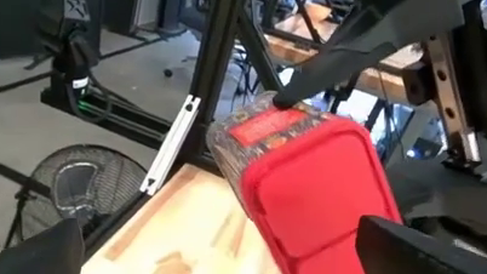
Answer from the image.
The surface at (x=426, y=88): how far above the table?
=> approximately 10.6 in
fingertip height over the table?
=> approximately 9.6 in
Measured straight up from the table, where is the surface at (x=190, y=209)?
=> approximately 0.0 in
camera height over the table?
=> approximately 12.5 in
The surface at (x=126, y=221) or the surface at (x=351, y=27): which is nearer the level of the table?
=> the surface at (x=126, y=221)
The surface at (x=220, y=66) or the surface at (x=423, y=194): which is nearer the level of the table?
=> the surface at (x=220, y=66)
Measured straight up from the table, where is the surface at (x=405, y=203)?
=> approximately 8.9 in
